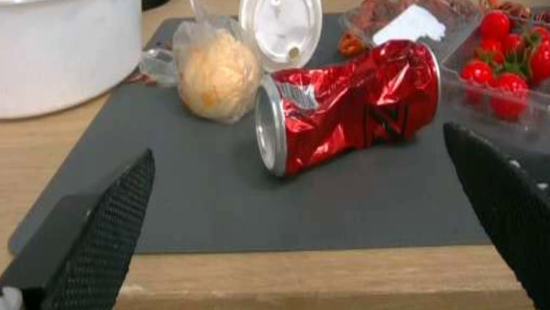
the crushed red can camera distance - 24.2 cm
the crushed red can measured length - 14.0 cm
